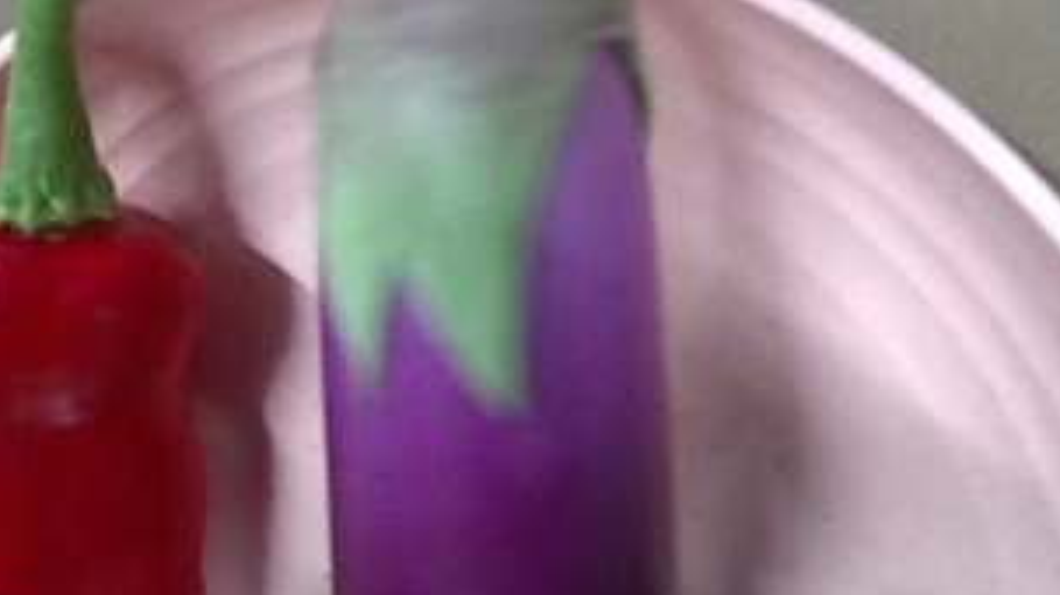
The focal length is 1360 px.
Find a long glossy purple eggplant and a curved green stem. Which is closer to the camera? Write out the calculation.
Long glossy purple eggplant: at (505, 516), depth ≈ 12.8 cm
Curved green stem: at (43, 124), depth ≈ 16.7 cm
Compare the depths: 12.8 < 16.7
Answer: long glossy purple eggplant
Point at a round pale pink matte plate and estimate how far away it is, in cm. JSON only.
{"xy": [1012, 376], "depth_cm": 14.8}
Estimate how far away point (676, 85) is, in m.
0.161
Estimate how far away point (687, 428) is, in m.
0.172
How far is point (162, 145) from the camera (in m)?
0.188
